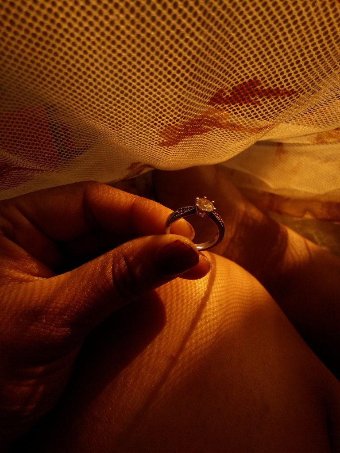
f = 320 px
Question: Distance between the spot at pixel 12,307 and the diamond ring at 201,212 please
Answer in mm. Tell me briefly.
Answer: The distance is about 65 mm.

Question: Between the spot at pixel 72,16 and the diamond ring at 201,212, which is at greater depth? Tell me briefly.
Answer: That's the diamond ring at 201,212.

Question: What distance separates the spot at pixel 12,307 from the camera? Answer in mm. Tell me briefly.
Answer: Its depth is about 93 mm.

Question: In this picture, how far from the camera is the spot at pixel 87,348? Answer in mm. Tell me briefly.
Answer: The camera is 116 mm from the spot at pixel 87,348.

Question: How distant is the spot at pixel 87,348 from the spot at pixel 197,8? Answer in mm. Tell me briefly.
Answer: roughly 108 mm

